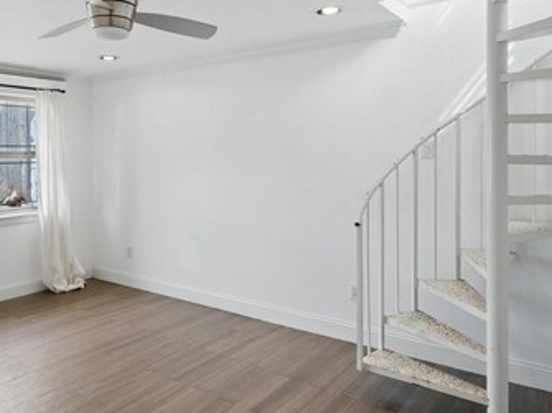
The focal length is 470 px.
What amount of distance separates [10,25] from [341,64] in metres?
2.52

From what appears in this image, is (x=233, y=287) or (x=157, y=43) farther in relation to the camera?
(x=233, y=287)

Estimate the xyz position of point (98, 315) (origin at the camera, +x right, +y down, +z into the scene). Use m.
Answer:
(-1.67, 1.01, 4.24)

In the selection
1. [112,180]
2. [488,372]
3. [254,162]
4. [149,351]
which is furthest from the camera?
[112,180]

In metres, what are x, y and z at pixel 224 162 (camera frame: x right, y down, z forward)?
(-0.51, -0.43, 4.41)

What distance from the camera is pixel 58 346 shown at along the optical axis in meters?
3.53

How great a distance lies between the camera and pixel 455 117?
3.04 m

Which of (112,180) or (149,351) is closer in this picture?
(149,351)

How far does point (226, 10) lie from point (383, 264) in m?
2.10

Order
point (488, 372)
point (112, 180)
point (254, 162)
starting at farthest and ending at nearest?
point (112, 180)
point (254, 162)
point (488, 372)

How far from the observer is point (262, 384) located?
3.17 meters

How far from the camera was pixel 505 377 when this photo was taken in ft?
8.89

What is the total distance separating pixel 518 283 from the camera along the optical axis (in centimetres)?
330

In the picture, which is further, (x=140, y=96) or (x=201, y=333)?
(x=140, y=96)

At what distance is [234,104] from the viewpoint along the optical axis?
4.30 metres

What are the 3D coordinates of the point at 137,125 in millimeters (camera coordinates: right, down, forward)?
(-1549, -901, 4948)

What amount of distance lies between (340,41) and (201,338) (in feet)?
8.62

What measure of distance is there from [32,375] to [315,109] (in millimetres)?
2902

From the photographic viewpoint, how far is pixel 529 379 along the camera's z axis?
132 inches

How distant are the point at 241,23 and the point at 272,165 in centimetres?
133

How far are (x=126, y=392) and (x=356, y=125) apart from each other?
8.27 feet

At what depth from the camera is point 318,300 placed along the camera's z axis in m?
4.02

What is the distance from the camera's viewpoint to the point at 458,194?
3.28 metres
